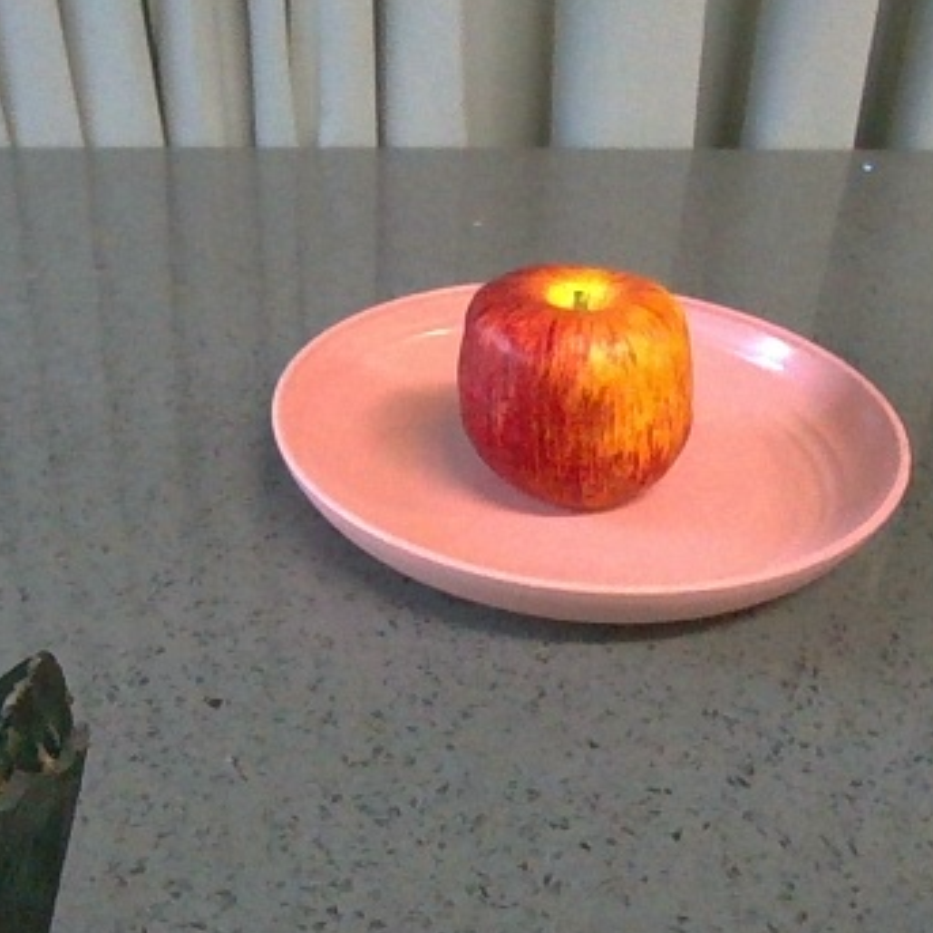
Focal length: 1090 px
Query: What is the distance between the plate @ (792,471) and the apple @ (575,357), measured point to point? No need to be exact. Write numbers in words.
Result: Ten centimetres
Query: Would you say the apple @ (575,357) is wider than 10 centimetres? True or false?
Result: False
Query: How do the apple @ (575,357) and the plate @ (792,471) compare, which is closer to the camera?
Result: The apple
